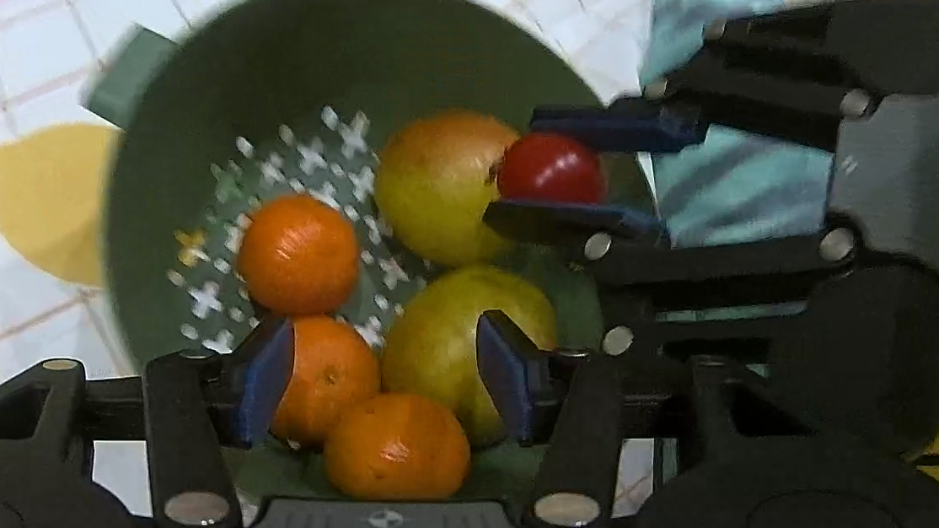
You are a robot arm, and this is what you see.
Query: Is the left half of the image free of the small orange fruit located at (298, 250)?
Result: no
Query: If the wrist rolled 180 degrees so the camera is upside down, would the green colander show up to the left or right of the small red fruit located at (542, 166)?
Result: right
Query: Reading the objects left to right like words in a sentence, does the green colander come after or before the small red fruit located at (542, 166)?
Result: before
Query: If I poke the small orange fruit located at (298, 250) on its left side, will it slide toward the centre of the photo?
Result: yes
